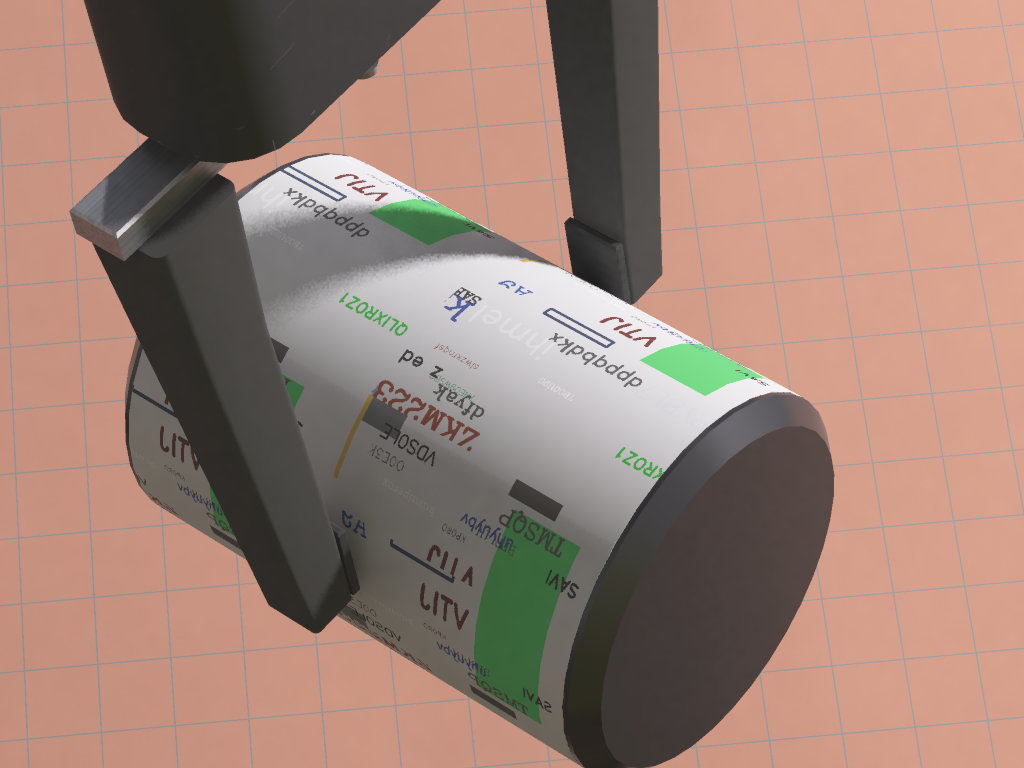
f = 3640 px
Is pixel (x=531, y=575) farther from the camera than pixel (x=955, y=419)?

No.

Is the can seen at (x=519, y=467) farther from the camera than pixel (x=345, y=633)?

No.

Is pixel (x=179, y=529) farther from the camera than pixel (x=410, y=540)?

Yes.

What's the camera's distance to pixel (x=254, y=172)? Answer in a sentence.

The depth of pixel (x=254, y=172) is 39.8 inches.

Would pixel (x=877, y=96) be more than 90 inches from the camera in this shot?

No.

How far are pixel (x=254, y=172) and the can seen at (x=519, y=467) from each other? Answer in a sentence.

The actual distance between pixel (x=254, y=172) and the can seen at (x=519, y=467) is close to 16.5 inches.

